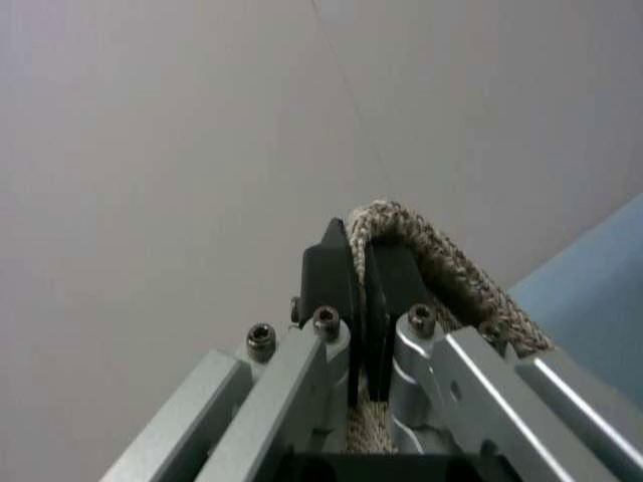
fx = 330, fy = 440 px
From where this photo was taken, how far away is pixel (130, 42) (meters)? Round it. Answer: 0.62
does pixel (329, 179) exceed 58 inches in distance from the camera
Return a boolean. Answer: False
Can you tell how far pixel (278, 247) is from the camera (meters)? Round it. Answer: 0.62
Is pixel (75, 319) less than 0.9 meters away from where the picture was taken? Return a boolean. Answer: True
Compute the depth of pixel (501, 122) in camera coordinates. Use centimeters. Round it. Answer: 62
